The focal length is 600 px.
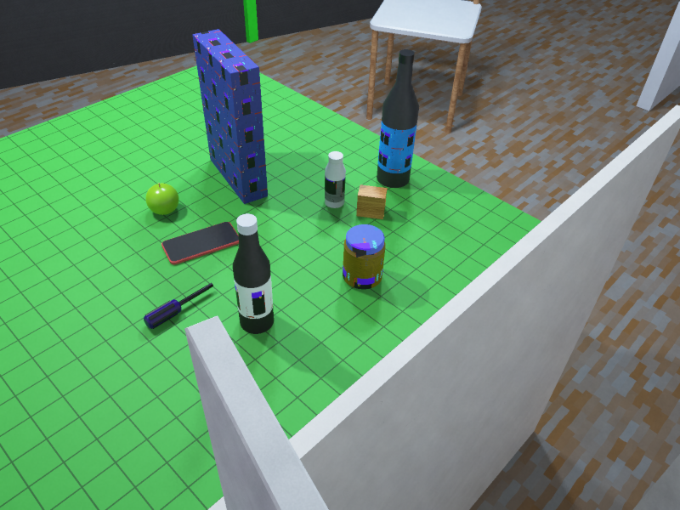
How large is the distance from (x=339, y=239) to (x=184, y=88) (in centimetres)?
74.7

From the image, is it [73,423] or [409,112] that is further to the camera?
[409,112]

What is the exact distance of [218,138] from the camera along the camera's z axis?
4.233ft

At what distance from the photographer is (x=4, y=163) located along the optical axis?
137.0cm

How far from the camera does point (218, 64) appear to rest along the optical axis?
1.118 m

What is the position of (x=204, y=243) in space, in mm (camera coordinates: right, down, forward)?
(-269, -23, 1180)

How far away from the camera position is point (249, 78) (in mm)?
1106

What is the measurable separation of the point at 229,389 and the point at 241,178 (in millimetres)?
1058

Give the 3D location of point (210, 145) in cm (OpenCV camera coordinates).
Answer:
(-29.7, -25.0, 136.2)

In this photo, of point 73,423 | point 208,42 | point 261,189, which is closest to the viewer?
point 73,423

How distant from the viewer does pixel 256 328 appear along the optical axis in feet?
3.341

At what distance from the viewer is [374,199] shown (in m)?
1.231

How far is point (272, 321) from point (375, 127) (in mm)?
1922

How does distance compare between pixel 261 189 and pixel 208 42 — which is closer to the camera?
pixel 208 42

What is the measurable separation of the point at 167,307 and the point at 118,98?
823 millimetres

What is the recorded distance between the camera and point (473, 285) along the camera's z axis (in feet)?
2.182

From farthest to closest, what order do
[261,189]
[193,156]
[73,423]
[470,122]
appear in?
[470,122] → [193,156] → [261,189] → [73,423]

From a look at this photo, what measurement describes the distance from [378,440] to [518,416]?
75.1 cm

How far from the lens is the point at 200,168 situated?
1378mm

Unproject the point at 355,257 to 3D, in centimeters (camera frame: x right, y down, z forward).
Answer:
(2.8, 0.4, 105.4)

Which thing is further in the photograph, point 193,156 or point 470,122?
point 470,122

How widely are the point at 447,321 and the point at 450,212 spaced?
69.2 cm

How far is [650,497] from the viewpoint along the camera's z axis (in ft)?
3.694
